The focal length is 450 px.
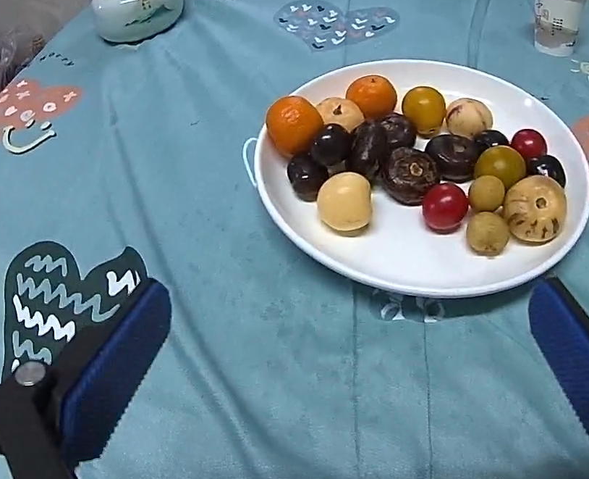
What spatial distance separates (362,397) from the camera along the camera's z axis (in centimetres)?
23.6

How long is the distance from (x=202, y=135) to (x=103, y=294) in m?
0.176

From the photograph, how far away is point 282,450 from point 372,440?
0.047m

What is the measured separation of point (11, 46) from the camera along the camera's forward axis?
93.9 centimetres

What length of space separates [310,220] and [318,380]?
11.3cm

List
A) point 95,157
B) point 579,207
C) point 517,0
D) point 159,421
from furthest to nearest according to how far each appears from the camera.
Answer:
point 517,0
point 95,157
point 579,207
point 159,421

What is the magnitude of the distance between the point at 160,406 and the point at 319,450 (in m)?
0.092

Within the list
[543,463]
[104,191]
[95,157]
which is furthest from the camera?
[95,157]

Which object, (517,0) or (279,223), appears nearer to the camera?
(279,223)

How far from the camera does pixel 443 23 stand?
0.503 meters

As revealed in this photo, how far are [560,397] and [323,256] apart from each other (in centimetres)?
16.5

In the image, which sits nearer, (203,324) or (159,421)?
(159,421)

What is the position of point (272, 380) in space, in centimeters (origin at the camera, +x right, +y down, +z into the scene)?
(-1.4, 8.2, 24.7)

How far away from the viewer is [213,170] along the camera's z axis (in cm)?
36.2

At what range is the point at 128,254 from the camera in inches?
12.21

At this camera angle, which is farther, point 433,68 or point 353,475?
point 433,68

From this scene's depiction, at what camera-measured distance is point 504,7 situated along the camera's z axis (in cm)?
53.2

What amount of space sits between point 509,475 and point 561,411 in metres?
0.049

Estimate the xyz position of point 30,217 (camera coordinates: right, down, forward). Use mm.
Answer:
(-231, -8, 339)

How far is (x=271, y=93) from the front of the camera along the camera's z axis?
0.424 meters

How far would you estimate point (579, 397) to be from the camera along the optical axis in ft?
0.266

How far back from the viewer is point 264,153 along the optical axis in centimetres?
32.2

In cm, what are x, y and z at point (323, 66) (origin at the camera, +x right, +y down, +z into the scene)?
(2.9, -18.5, 45.3)
